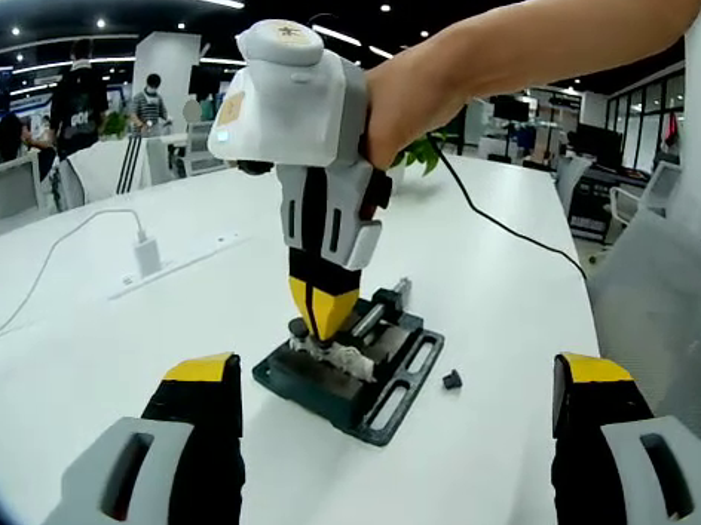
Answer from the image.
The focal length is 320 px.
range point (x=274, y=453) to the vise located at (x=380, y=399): 10.1 centimeters
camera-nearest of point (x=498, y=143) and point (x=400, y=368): point (x=400, y=368)
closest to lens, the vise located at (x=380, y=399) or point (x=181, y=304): the vise located at (x=380, y=399)
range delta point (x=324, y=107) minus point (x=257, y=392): -11.9 centimeters
